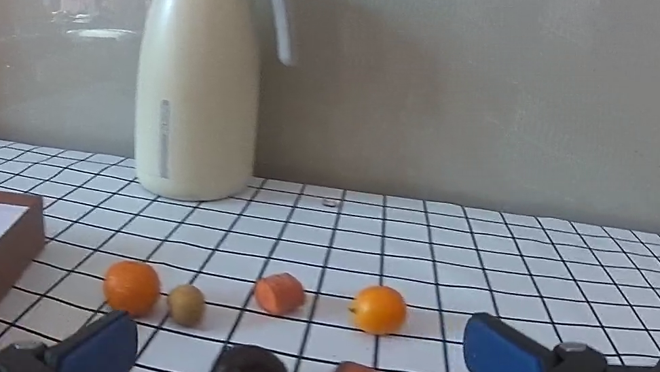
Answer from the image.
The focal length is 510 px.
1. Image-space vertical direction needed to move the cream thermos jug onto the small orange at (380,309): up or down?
down
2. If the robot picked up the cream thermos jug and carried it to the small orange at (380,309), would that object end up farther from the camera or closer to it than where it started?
closer
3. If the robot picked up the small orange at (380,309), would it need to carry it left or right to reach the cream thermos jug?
left
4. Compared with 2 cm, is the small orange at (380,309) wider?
yes
